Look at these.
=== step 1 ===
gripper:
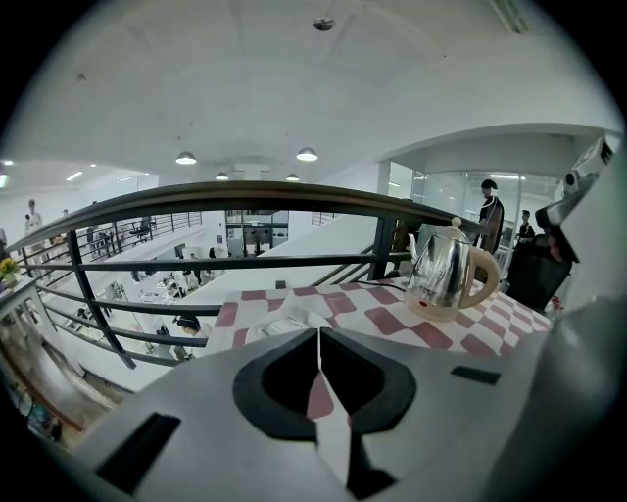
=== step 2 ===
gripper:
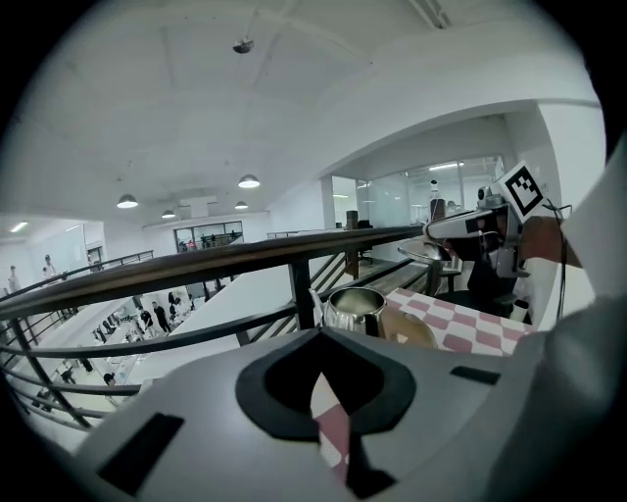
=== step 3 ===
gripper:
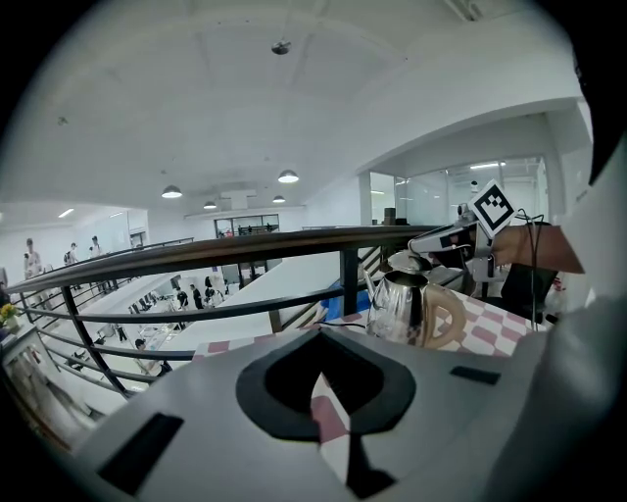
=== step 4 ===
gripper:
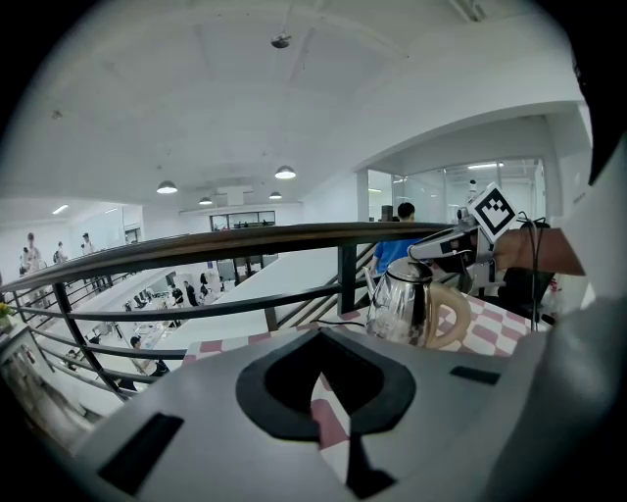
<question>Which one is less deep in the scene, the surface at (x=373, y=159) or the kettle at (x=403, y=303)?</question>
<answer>the kettle at (x=403, y=303)</answer>
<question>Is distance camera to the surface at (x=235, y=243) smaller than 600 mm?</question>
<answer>yes</answer>
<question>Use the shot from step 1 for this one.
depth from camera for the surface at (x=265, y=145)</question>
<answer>3929 mm</answer>
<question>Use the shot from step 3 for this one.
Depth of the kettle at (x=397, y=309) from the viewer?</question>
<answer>260 mm</answer>
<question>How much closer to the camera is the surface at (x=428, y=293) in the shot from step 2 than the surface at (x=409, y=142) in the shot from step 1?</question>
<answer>474 mm</answer>
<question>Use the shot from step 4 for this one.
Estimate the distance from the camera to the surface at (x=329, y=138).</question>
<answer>3052 mm</answer>
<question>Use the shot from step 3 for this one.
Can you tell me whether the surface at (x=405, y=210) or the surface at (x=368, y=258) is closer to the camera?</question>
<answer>the surface at (x=368, y=258)</answer>
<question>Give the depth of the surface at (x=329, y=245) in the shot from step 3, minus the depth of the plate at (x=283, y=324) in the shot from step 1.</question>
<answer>233 mm</answer>
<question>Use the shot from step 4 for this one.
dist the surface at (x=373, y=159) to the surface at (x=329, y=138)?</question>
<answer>1458 mm</answer>
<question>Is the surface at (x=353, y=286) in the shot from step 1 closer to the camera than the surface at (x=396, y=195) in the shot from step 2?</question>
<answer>yes</answer>
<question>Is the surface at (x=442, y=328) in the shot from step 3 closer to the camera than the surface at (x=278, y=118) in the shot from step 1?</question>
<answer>yes</answer>
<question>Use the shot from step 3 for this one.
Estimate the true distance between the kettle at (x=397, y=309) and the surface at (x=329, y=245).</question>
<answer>284 mm</answer>
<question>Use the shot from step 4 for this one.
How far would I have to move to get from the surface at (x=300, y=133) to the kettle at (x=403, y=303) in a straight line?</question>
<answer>4065 mm</answer>
